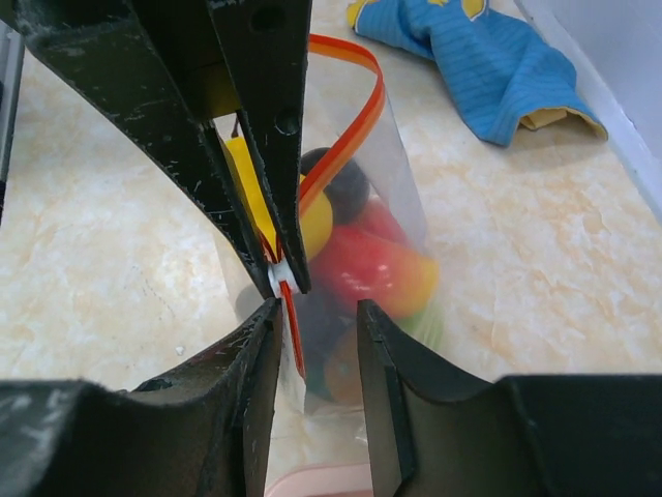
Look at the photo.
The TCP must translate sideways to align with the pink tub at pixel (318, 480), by 0.3 cm to the left.
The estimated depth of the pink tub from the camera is 19.6 cm.
